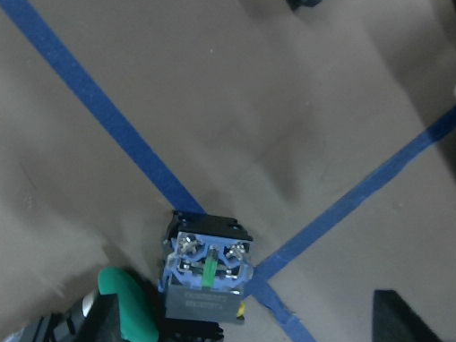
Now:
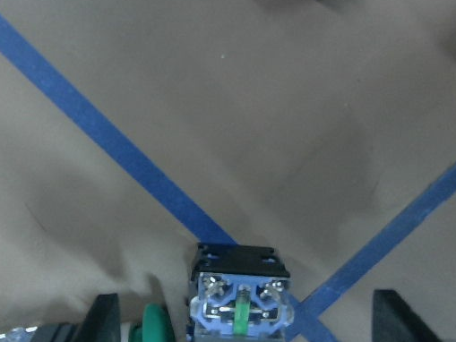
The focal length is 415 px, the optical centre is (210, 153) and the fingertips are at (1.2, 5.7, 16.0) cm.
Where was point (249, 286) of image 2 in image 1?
[219, 246]
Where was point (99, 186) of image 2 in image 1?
[91, 154]
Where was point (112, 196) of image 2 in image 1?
[101, 163]
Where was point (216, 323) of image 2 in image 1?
[187, 276]
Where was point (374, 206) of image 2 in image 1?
[322, 190]
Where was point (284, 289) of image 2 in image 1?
[246, 251]
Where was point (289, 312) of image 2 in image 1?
[249, 271]
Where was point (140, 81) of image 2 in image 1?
[137, 64]
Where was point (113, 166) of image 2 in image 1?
[105, 136]
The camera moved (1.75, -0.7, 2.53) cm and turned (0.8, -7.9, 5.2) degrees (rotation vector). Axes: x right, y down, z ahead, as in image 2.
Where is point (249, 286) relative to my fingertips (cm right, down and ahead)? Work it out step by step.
Match in image 1: (219, 246)
Lens distortion: small
Corrected for the turn = (219, 246) rotated by (-0.8, 7.9, -5.2) degrees = (286, 250)
Shift in x = 286 − 249 = 37 px
Pixels from centre = 286 − 210 = 76 px
Depth = (focal length × move right − pixels from centre × move ahead) ÷ shift = (415 × 1.75 − 76 × 2.53) ÷ 37 = (726.25 − 192.28) ÷ 37 = 533.97 ÷ 37 = 14.4 cm
Right of the camera = (x − centre x) × depth ÷ focal length = (249 − 210) × 14.4 ÷ 415 = 1.4 cm
Down from the camera = (y − centre y) × depth ÷ focal length = (286 − 153) × 14.4 ÷ 415 = 4.6 cm
Offset = (right, down, depth) − fingertips = (1.4, 4.6, 14.4) − (1.2, 5.7, 16.0) = (0.2, -1.1, -1.6) cm
Is that point where the fingertips would close? maybe
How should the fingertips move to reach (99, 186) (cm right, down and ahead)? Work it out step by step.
Match in image 1: (91, 154)
Lens distortion: small
Corrected for the turn = (91, 154) rotated by (-0.8, 7.9, -5.2) degrees = (152, 168)
Shift in x = 152 − 99 = 53 px
Pixels from centre = 152 − 210 = -58 px
Depth = (focal length × move right − pixels from centre × move ahead) ÷ shift = (415 × 1.75 − (-58) × 2.53) ÷ 53 = (726.25 − (-146.74)) ÷ 53 = 872.99 ÷ 53 = 16.5 cm
Right of the camera = (x − centre x) × depth ÷ focal length = (99 − 210) × 16.5 ÷ 415 = -4.4 cm
Down from the camera = (y − centre y) × depth ÷ focal length = (186 − 153) × 16.5 ÷ 415 = 1.3 cm
Offset = (right, down, depth) − fingertips = (-4.4, 1.3, 16.5) − (1.2, 5.7, 16.0) = (-5.6, -4.4, 0.5) cm
Is that point where the fingertips would close? no
